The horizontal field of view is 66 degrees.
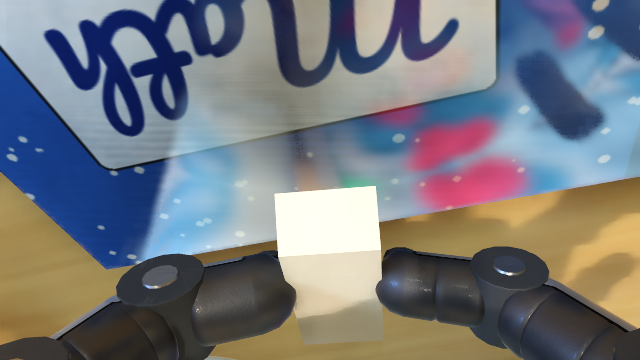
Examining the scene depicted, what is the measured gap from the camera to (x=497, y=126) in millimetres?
129

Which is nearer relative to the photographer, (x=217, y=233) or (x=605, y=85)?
(x=605, y=85)

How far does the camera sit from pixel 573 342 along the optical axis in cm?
8.7

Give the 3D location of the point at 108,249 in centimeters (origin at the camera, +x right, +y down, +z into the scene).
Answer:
(-7.2, 2.4, 16.7)

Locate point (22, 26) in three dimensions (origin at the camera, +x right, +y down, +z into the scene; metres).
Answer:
(-0.064, -0.033, 0.106)

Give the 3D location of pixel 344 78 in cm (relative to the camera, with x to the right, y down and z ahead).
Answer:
(0.6, -2.4, 11.7)

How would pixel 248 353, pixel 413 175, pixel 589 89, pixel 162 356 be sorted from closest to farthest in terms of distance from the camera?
pixel 162 356
pixel 589 89
pixel 413 175
pixel 248 353

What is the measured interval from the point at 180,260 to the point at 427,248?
0.10m

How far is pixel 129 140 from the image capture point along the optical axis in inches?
5.14

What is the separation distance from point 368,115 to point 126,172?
70 millimetres

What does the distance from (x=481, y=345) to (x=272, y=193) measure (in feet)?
0.53

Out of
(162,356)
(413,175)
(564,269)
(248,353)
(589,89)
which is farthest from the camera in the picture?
(248,353)

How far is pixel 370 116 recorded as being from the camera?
126 mm

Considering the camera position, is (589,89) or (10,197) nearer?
(589,89)

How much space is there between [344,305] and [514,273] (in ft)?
0.14

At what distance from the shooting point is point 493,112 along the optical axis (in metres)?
0.12

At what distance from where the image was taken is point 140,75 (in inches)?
4.55

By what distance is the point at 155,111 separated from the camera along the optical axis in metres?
0.12

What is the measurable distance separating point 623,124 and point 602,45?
1.12 inches

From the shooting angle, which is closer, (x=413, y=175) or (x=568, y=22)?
(x=568, y=22)

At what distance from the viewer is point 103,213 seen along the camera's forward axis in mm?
153

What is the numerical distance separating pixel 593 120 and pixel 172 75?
0.352 ft

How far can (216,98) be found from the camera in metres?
0.12
